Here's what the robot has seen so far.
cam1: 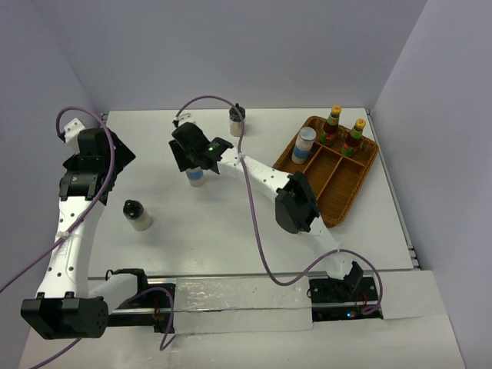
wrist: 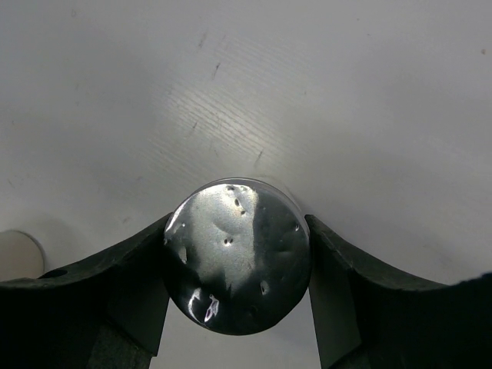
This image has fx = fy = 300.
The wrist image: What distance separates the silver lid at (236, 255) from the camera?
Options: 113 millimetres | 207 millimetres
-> 113 millimetres
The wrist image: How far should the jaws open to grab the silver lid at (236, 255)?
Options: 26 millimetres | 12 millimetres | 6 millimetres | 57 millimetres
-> 57 millimetres
